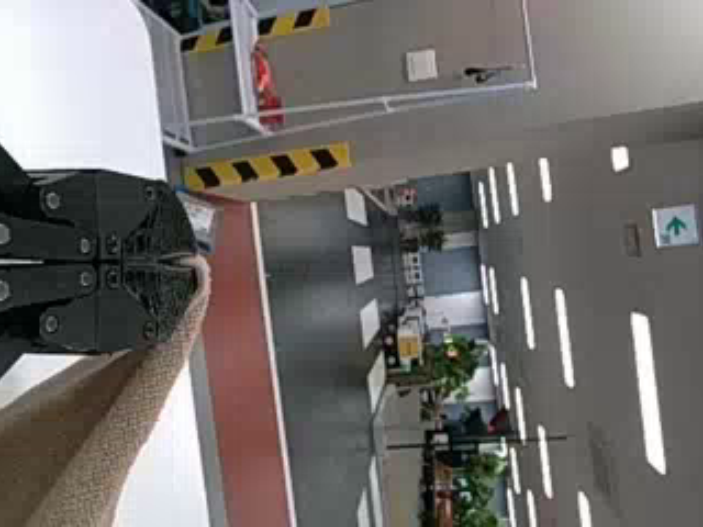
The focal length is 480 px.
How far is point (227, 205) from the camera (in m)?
2.761
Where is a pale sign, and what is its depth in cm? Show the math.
Position in the image: (677, 227)
Edges: (655, 228), (696, 224)
Size in pixels = sqrt((696 - 655)**2 + (228 - 224)**2) = 41 px
Real size ~ 22.9 cm
Distance = focal length * real size / size in pixels = 480 * 22.9 / 41 = 268.1 cm
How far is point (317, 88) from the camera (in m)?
2.126
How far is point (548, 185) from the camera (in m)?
6.123
